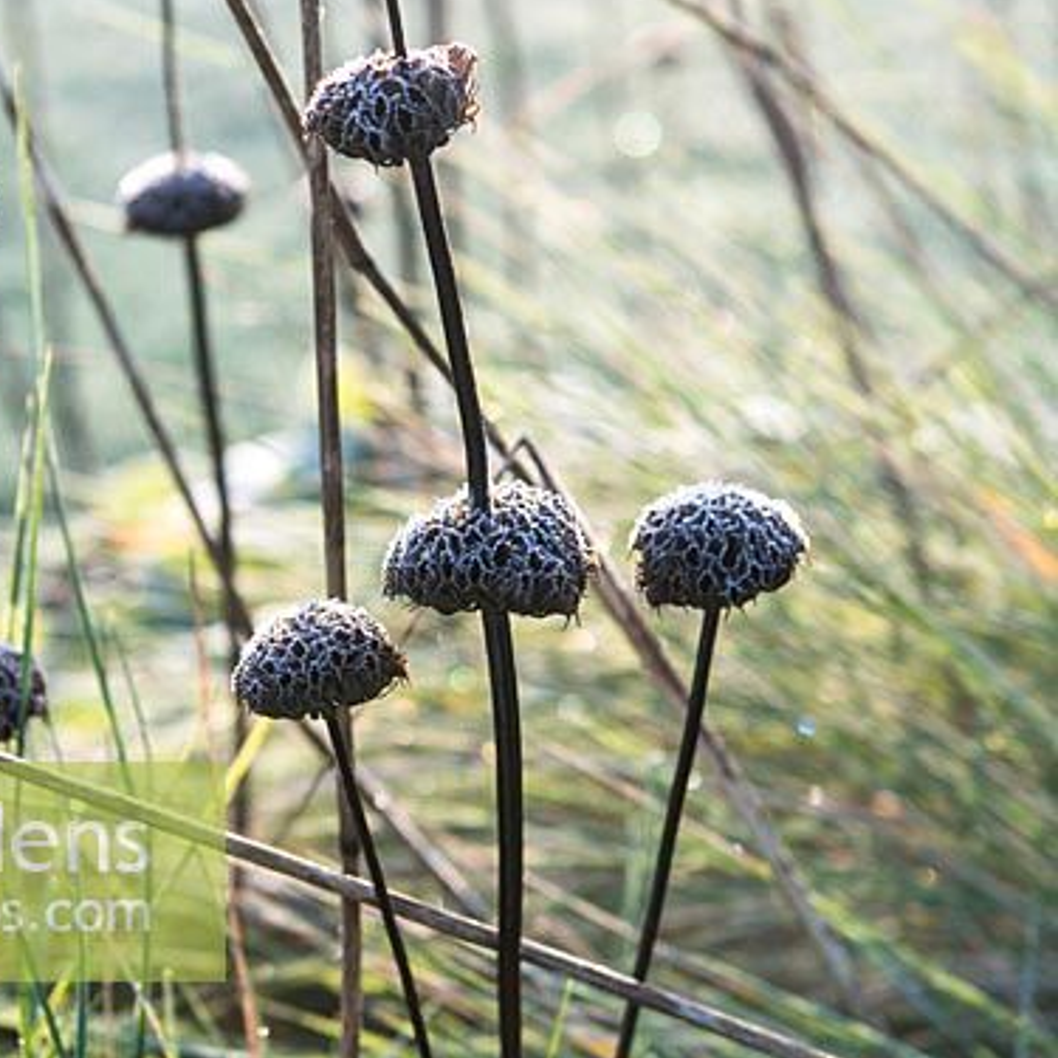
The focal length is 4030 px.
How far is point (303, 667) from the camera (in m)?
0.784
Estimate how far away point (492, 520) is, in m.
0.778
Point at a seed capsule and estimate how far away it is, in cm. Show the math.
Position in the image: (492, 554)
Edges: (385, 562), (591, 548)
Apparent size = √((591 - 385)² + (562 - 548)²) = 206 px
True size ≈ 4.0 cm
Distance = focal length · true size / apparent size = 4030 · 4.0 / 206 = 78.3 cm
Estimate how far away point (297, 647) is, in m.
0.786
